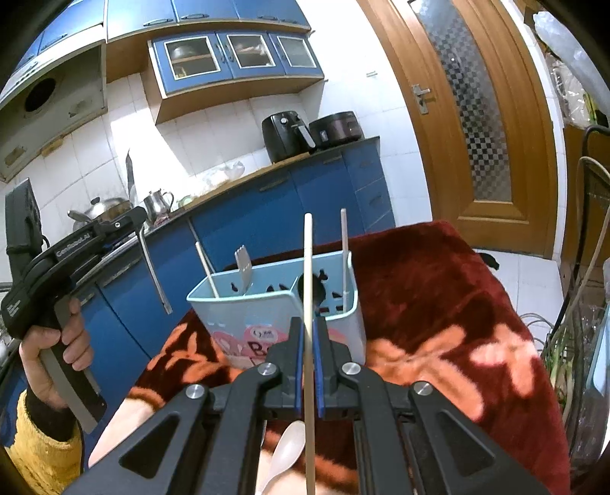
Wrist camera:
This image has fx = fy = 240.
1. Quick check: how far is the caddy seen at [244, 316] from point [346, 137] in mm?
1341
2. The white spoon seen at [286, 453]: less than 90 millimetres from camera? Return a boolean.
False
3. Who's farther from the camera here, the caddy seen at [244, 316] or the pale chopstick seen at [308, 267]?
caddy
